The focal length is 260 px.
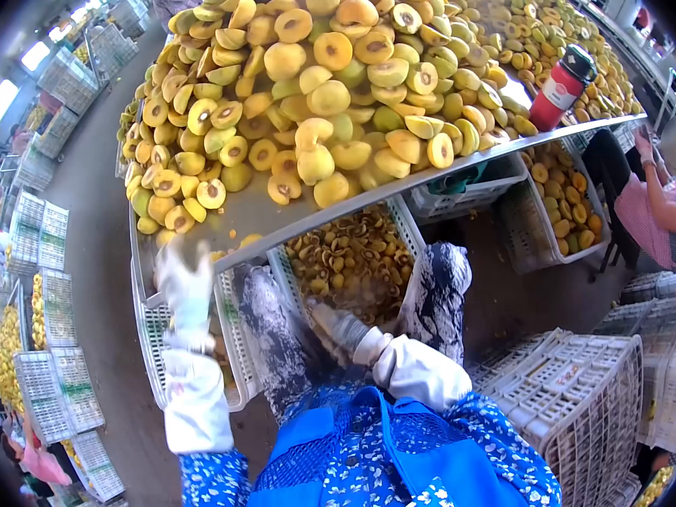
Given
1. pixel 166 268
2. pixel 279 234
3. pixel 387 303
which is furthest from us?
pixel 387 303

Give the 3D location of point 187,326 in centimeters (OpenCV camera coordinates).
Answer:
(-20.2, 9.6, 29.5)

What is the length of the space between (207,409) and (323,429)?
16.0 cm

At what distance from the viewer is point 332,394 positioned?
40.9 centimetres

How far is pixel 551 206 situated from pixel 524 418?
1.931 feet

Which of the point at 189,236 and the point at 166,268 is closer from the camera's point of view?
the point at 166,268

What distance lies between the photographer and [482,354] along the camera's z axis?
2.345 feet

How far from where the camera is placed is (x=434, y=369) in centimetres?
35.3

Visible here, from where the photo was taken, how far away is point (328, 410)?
27.2 centimetres

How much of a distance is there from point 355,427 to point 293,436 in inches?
3.48

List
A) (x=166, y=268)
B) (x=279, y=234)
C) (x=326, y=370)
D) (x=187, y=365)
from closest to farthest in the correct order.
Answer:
(x=187, y=365) → (x=166, y=268) → (x=279, y=234) → (x=326, y=370)

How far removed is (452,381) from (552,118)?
2.090 ft

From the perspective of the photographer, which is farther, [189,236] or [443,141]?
[189,236]

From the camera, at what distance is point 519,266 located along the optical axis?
0.731 metres

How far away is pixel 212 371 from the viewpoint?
0.972 feet

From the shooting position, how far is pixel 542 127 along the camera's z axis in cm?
41.1

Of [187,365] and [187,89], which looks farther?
[187,89]

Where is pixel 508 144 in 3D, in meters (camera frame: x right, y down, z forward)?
(0.353, -0.231, 0.418)

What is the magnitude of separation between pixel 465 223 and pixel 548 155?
16.44 inches

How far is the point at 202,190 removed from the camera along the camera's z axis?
1.527 feet

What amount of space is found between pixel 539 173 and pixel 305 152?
0.706m

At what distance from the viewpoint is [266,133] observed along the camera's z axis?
0.501m

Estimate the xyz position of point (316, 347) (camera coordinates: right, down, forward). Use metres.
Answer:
(-0.044, 0.187, 0.496)
